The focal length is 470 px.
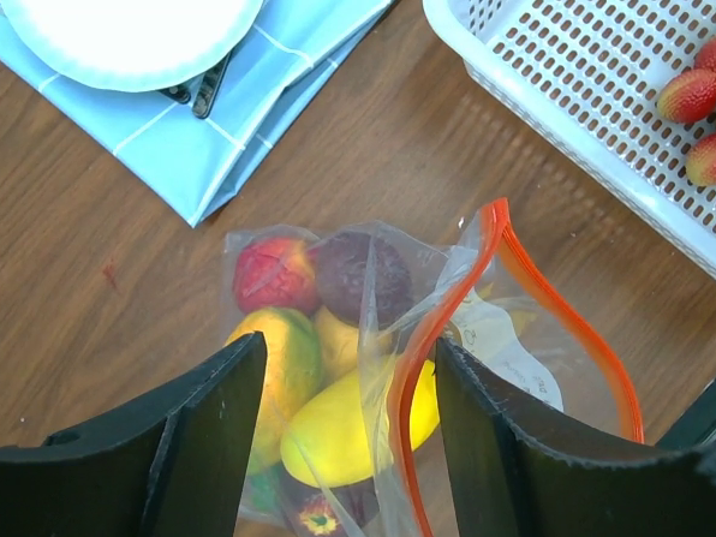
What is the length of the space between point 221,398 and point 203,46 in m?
0.322

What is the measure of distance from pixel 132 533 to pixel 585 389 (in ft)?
1.160

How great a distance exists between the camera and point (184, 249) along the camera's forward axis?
379 millimetres

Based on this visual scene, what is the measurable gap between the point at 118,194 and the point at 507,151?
31.4 centimetres

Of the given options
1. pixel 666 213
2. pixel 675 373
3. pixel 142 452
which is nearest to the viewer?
pixel 142 452

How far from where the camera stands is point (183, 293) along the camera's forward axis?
0.378 meters

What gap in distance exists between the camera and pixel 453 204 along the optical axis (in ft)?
1.204

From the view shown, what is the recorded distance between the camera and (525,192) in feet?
1.193

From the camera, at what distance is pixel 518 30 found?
0.361 meters

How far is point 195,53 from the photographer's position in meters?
0.347

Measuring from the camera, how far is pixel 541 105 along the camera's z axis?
10.34 inches

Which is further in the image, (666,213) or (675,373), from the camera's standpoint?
(675,373)

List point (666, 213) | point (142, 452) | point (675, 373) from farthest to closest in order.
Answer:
1. point (675, 373)
2. point (666, 213)
3. point (142, 452)

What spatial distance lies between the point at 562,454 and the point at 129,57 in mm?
400

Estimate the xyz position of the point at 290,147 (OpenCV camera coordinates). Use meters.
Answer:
(-0.054, -0.097, 0.376)

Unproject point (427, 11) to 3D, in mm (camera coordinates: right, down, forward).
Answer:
(40, -150, 270)

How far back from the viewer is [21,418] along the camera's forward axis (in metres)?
0.383

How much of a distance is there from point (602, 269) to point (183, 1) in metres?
0.389

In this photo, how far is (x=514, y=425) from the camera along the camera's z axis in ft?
0.260

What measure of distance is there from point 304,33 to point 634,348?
358 mm

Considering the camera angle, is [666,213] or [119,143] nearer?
[666,213]

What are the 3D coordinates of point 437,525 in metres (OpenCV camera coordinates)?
(0.062, 0.201, 0.361)

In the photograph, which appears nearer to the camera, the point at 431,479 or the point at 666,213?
the point at 666,213
